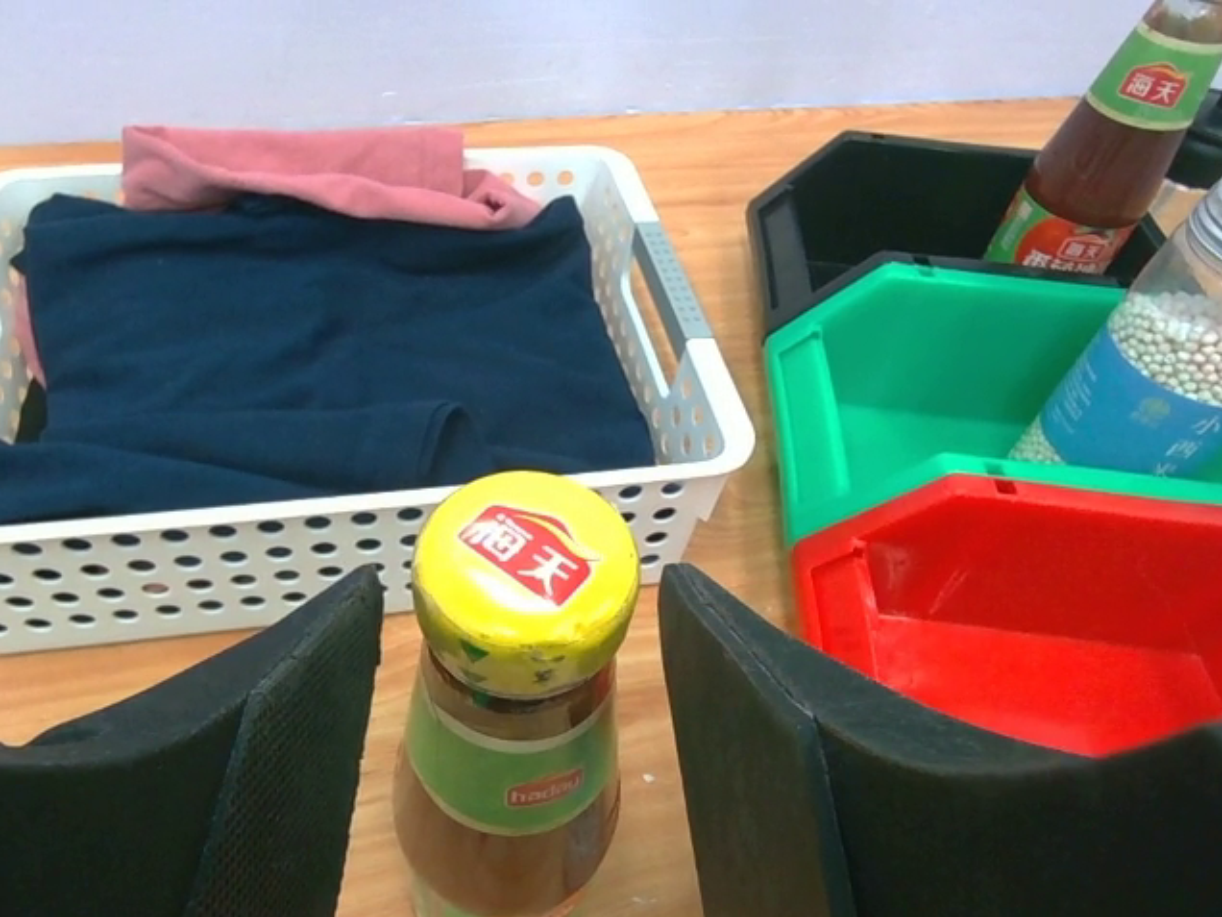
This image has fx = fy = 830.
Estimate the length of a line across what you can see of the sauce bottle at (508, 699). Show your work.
Actual size ≈ 3.4 cm
Edges: (411, 691), (614, 709)
Apparent size = sqrt((614 - 411)^2 + (709 - 691)^2) = 204 px
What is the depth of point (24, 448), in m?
0.254
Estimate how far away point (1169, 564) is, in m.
0.287
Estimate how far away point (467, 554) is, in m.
0.117
